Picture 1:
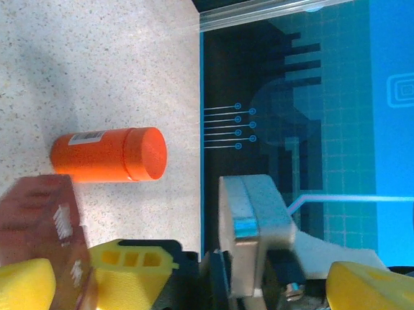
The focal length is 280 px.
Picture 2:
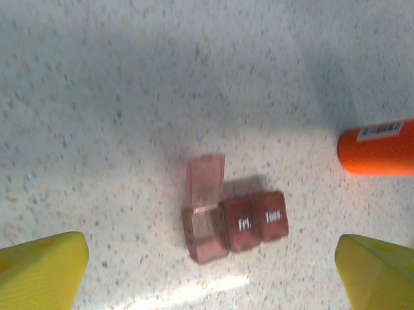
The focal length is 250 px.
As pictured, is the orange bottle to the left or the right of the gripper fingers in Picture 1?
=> left
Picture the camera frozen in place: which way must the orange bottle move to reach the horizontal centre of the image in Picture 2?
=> left
